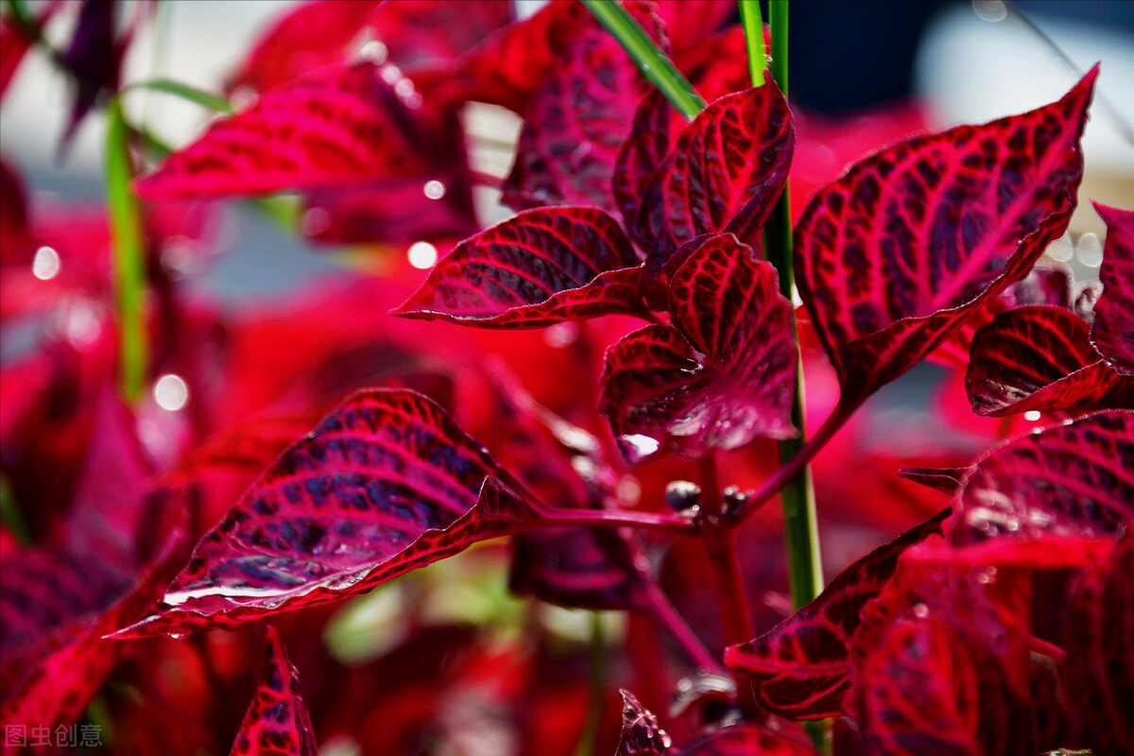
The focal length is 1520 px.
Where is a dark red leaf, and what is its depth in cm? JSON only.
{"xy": [345, 515], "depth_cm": 19.2}
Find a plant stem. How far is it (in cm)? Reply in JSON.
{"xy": [127, 254], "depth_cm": 30.3}
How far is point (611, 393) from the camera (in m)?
0.182
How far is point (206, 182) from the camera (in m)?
0.247
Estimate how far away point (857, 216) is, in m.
0.191
